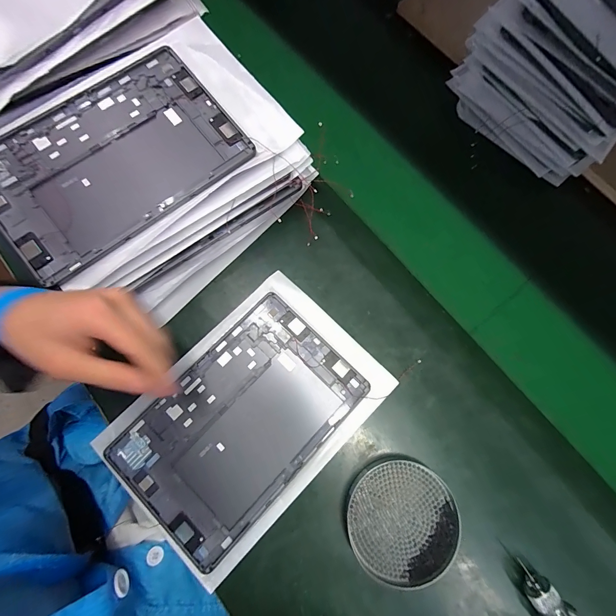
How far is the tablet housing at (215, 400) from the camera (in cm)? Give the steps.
Edges: (323, 341), (154, 515)
True span ≈ 27.2 cm
Span in pixels = sqrt((323 - 154)^2 + (515 - 341)^2) = 243 px
Focal length ≈ 320 px
Depth = focal length * true span / span in pixels = 320 * 27.2 / 243 = 35.8 cm
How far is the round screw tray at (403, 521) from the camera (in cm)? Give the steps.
Edges: (400, 453), (400, 589)
True span ≈ 14.2 cm
Span in pixels = 589 - 453 = 136 px
Depth = focal length * true span / span in pixels = 320 * 14.2 / 136 = 33.4 cm
